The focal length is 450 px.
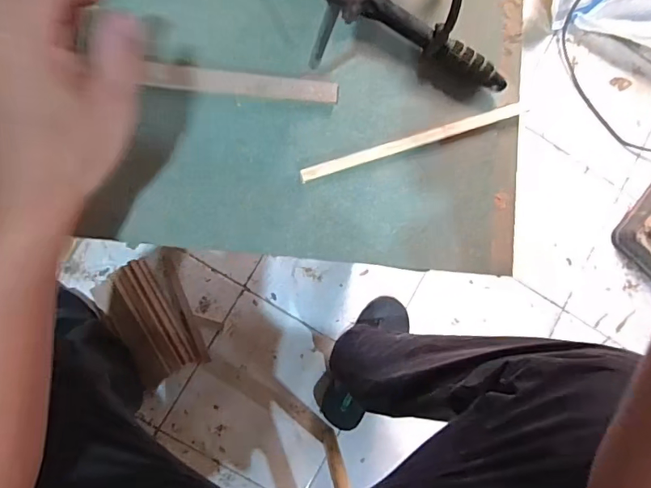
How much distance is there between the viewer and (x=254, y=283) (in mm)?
845

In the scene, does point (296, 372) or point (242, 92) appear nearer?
point (242, 92)

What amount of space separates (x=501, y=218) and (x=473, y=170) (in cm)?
4.6

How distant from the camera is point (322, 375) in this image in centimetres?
85.5

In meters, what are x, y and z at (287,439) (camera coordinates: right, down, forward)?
(-0.072, 0.364, 0.839)

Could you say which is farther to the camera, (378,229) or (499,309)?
(499,309)

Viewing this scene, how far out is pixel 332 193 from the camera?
35.2 centimetres

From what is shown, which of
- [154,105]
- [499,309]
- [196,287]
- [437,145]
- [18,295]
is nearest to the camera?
[18,295]

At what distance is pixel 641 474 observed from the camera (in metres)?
0.279

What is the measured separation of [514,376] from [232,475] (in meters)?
0.596

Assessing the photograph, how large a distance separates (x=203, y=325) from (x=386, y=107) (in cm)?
58.6

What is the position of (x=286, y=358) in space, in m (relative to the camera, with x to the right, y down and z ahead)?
(-0.075, 0.216, 0.851)

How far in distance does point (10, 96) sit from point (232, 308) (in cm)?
63.8

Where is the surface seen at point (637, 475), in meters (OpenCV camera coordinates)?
(0.184, 0.137, 0.281)

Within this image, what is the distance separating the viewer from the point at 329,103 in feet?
1.156

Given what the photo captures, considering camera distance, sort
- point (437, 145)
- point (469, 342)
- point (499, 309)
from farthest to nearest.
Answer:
point (499, 309), point (469, 342), point (437, 145)

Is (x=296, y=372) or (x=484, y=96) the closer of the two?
(x=484, y=96)

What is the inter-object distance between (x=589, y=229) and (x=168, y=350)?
87.1cm

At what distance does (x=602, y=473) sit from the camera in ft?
0.986

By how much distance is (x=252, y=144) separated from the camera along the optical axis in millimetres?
341

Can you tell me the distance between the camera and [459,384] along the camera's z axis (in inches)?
20.36

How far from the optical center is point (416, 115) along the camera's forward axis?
1.209 ft

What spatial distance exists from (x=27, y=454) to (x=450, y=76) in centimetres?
40.7
